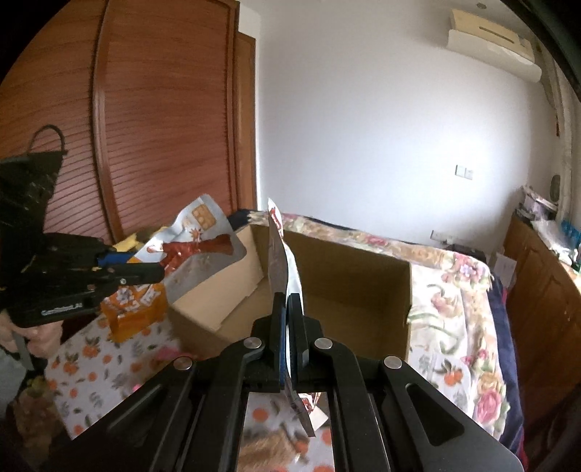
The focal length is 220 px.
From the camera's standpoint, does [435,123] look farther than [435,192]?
No

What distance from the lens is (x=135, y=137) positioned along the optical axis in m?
0.631

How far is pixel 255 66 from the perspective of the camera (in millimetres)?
1740

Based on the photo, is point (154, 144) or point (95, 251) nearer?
point (95, 251)

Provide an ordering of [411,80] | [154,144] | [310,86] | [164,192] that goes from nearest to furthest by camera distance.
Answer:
[154,144], [164,192], [411,80], [310,86]

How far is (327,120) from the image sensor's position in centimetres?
172.6

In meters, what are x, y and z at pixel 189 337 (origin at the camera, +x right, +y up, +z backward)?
(-0.133, -0.135, -0.270)

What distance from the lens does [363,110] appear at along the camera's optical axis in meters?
1.537

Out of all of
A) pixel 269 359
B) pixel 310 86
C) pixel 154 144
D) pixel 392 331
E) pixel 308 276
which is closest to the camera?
pixel 269 359

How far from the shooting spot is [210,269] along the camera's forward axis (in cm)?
20.1

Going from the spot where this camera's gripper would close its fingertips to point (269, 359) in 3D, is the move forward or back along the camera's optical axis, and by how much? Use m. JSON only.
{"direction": "back", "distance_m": 0.056}

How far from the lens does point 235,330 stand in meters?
0.356

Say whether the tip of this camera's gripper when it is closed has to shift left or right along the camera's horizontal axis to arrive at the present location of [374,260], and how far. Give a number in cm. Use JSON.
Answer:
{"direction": "right", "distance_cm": 14.8}

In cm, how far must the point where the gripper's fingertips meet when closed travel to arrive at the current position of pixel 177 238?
11.8

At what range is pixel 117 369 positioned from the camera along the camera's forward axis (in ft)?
0.802

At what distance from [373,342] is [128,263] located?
0.358 metres

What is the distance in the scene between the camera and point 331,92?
5.206ft

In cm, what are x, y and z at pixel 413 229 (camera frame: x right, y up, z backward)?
(114.2, 10.1, -175.5)

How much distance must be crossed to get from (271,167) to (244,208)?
1.010 metres

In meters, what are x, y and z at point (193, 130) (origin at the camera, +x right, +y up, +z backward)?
(-0.412, 0.498, -0.868)

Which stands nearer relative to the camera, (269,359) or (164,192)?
(269,359)

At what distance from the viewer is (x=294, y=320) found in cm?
9.4

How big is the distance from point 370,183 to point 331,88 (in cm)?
91.1

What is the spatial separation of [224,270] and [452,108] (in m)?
1.940

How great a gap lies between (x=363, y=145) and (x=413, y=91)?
0.664 metres

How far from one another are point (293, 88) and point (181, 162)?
57.47 inches

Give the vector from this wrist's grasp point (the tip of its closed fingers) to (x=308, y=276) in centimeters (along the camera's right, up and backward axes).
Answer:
(4.5, -3.2, -29.3)
